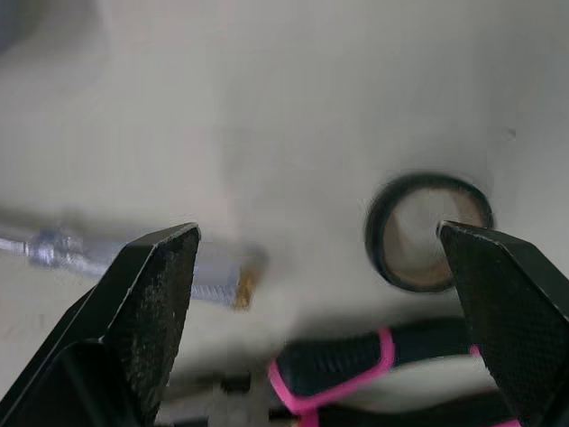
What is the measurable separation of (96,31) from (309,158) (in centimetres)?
7.7

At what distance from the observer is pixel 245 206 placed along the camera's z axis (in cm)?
12.5

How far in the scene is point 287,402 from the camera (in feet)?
0.424

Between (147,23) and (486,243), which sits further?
(147,23)

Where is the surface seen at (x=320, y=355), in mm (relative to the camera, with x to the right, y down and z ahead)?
(13, 52, 130)

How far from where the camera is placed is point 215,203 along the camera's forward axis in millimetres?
124

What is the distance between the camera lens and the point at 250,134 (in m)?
0.120

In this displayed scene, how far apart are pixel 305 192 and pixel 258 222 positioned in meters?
0.020

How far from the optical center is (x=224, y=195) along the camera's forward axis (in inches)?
4.85

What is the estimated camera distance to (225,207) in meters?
0.124

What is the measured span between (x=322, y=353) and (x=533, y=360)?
3.05 inches

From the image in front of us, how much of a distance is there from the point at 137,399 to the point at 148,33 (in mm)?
102

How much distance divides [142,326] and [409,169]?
0.331ft

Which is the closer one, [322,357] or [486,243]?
[486,243]

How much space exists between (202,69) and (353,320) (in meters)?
0.106

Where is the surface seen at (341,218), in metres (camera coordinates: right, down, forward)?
(0.021, 0.002, 0.129)

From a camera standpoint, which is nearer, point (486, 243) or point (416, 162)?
point (486, 243)

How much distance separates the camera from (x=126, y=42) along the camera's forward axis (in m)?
0.110

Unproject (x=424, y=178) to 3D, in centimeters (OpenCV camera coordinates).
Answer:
(4.9, -1.2, 12.3)

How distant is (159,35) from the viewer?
11.1 cm

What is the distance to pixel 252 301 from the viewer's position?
0.132 m
